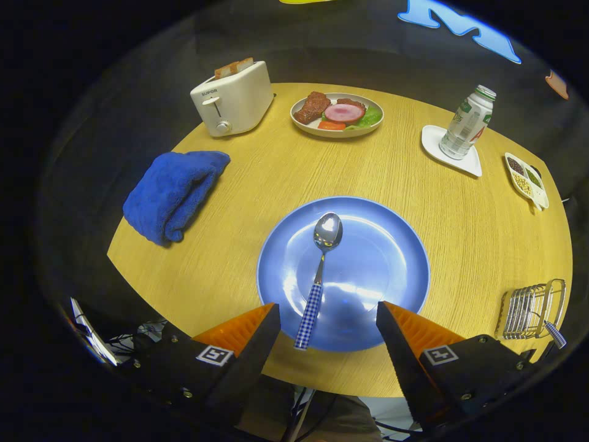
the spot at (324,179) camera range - 31.5cm.
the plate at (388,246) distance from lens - 23.3cm.
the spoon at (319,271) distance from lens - 23.2cm.
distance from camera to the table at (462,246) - 21.6cm.
